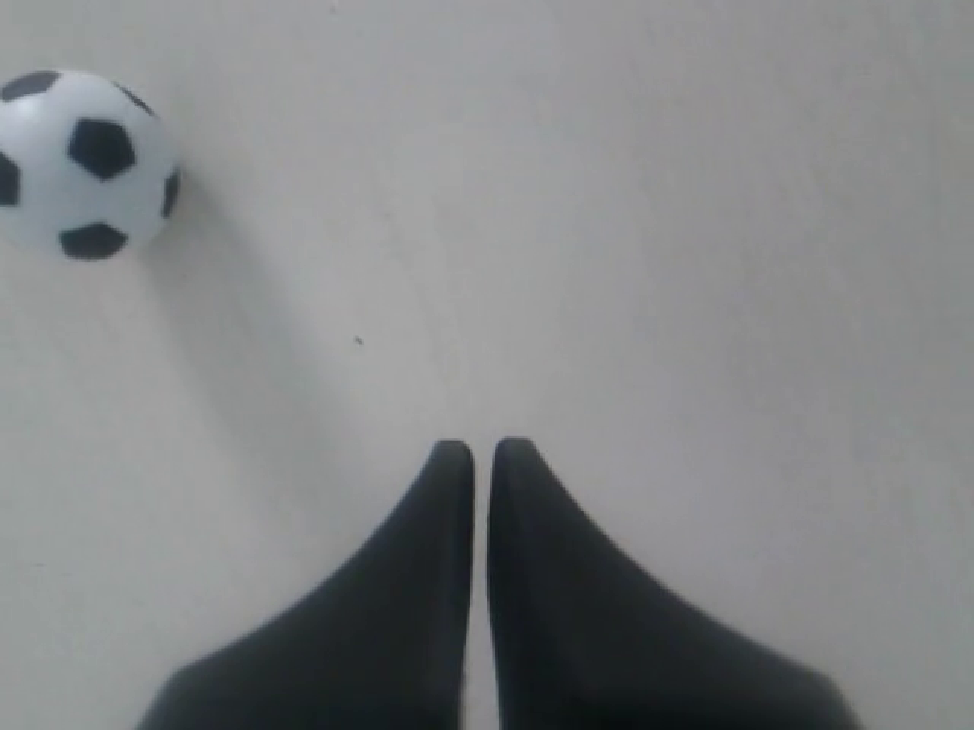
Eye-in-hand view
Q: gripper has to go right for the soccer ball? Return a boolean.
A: False
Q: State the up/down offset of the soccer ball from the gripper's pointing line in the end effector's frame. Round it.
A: 2 in up
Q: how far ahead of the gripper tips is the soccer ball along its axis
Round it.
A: 1 in
